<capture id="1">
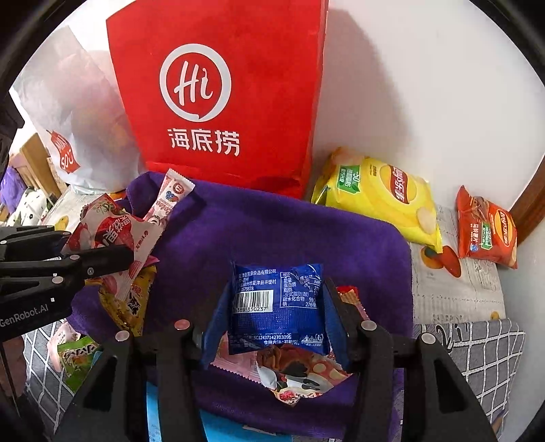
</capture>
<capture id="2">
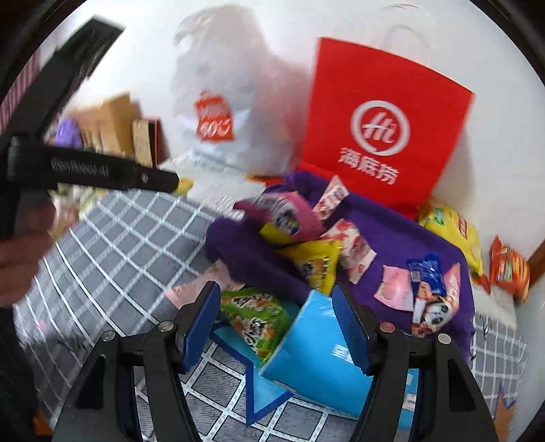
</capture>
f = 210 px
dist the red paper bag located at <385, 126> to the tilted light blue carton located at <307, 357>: 295 mm
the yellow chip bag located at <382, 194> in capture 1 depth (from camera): 225 mm
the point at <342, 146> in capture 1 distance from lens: 276 mm
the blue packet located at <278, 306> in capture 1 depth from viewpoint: 98 mm
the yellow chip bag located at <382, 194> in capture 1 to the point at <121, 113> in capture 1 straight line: 377 mm
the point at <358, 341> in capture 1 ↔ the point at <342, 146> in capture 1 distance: 272 mm
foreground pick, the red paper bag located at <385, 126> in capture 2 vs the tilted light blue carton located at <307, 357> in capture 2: the tilted light blue carton
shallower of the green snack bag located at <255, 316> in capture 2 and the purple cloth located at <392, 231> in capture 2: the green snack bag
